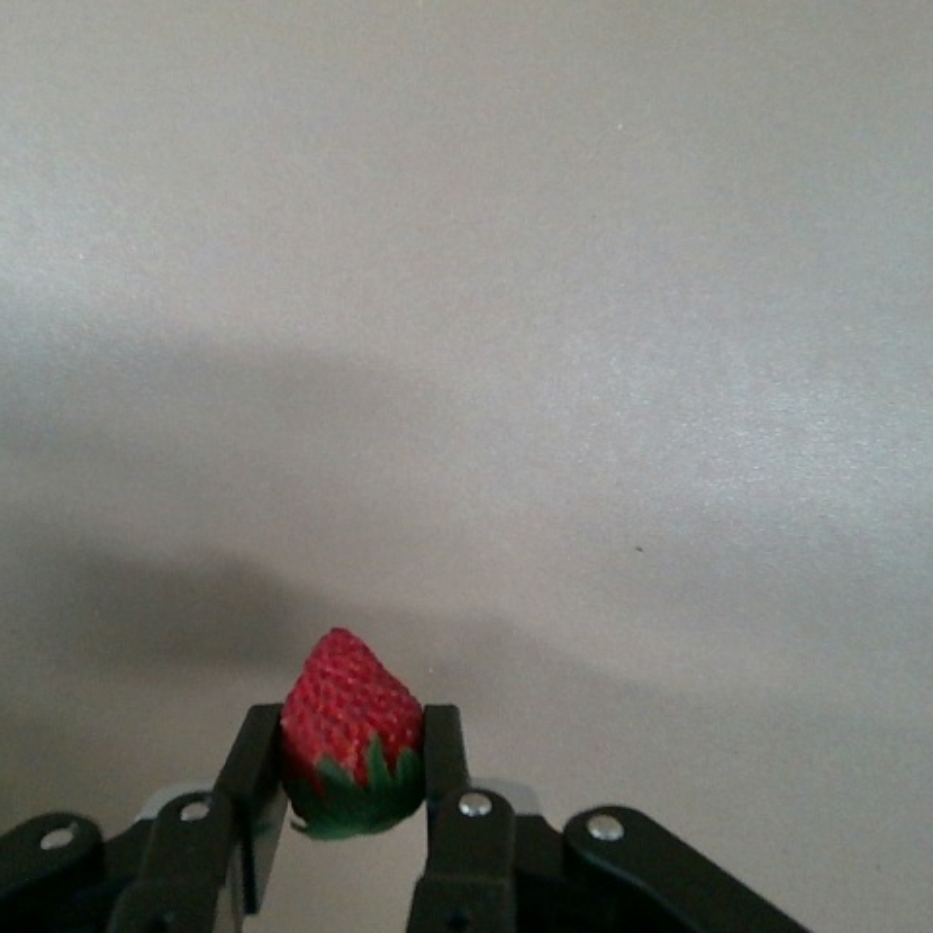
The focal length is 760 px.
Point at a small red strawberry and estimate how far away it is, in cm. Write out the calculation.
Location: (345, 706)
Edges: (352, 634), (352, 836)
Apparent span = 836 - 634 = 202 px
Real span ~ 3.9 cm
Depth = focal length * real span / apparent span = 760 * 3.9 / 202 = 14.7 cm
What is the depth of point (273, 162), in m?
0.215
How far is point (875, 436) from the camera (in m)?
0.215
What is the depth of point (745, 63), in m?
0.206
